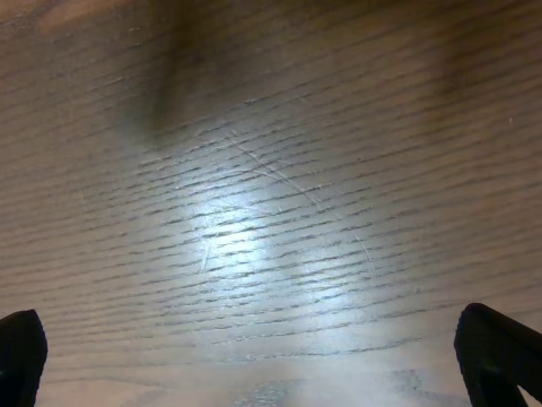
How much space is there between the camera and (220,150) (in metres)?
0.14

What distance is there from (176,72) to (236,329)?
0.12 meters

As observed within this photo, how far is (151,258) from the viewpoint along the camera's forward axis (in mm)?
161

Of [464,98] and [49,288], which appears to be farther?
[49,288]

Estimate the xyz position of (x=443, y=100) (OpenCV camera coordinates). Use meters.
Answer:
(0.056, -0.033, 0.119)

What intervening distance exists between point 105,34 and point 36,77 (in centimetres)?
3.3

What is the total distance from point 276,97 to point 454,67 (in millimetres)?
57

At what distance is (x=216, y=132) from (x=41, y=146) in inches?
2.84

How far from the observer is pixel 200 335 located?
0.18 meters

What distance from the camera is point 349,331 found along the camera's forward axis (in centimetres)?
16.8

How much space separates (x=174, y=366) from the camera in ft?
0.63

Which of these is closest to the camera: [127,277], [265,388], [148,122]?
[148,122]

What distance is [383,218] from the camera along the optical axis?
5.52 inches

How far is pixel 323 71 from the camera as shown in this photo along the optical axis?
0.12 metres

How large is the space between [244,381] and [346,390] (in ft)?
0.17

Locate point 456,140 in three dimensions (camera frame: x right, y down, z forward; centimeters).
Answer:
(6.3, -2.1, 12.5)

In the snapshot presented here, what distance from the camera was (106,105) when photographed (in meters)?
0.13

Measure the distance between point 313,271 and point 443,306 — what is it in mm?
57

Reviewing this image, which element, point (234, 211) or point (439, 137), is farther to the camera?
point (234, 211)

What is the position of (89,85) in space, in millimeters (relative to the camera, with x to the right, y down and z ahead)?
(-65, -42, 129)

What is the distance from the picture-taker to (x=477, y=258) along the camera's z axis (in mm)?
144

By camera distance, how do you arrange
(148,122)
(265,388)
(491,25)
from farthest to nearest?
1. (265,388)
2. (148,122)
3. (491,25)

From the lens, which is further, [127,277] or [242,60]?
[127,277]
